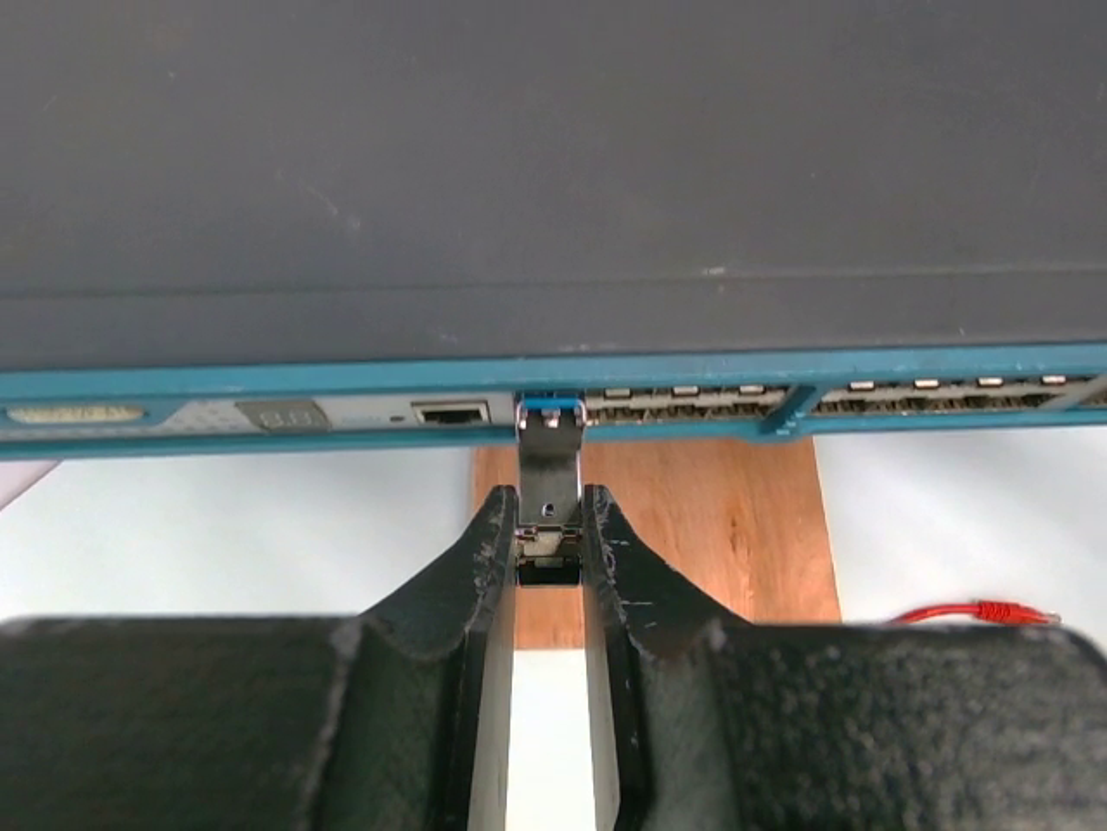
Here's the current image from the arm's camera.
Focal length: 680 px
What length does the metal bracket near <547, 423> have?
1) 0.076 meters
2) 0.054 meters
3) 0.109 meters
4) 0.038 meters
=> 4) 0.038 meters
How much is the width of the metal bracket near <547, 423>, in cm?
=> 1.2 centimeters.
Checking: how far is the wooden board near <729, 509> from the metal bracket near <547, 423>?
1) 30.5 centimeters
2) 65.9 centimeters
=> 1) 30.5 centimeters
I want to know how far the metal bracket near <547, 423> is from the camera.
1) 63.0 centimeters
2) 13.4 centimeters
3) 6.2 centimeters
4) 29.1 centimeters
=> 2) 13.4 centimeters
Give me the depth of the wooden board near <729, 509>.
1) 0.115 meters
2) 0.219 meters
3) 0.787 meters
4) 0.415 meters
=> 4) 0.415 meters
